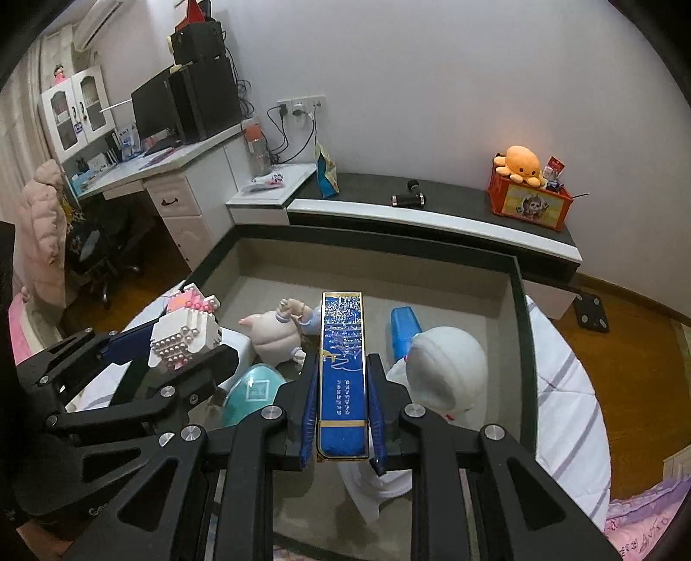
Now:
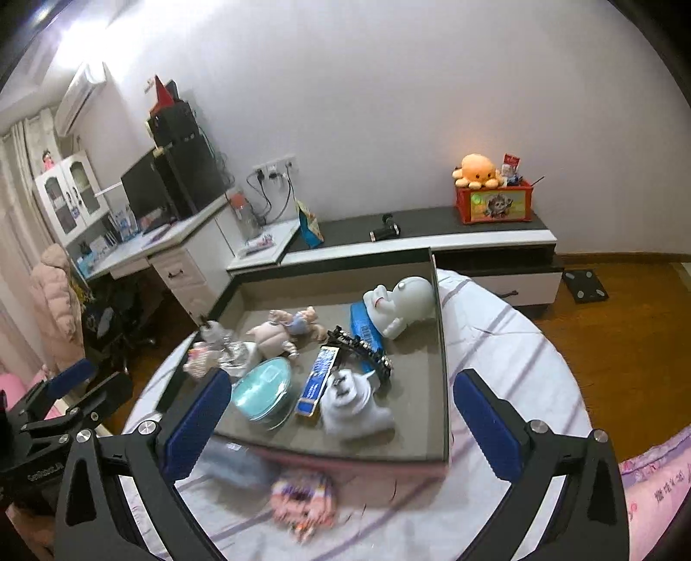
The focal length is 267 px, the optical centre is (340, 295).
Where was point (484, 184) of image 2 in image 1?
[526, 179]
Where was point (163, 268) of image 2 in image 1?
[158, 194]
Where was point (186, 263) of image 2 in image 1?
[183, 191]
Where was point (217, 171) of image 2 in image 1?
[236, 98]
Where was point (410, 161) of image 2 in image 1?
[451, 133]
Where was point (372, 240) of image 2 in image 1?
[394, 204]
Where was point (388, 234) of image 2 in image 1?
[412, 202]
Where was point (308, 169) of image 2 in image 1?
[338, 114]
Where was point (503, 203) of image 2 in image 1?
[538, 205]
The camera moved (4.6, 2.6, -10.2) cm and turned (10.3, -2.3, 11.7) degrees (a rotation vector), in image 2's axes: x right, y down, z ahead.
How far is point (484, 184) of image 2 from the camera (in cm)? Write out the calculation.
Same point in image 1: (526, 179)
Lens distortion: too large to triangulate
Depth ~ 85.4 cm
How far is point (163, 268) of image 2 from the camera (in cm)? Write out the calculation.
Same point in image 1: (158, 194)
Lens distortion: too large to triangulate
Depth ~ 105.7 cm
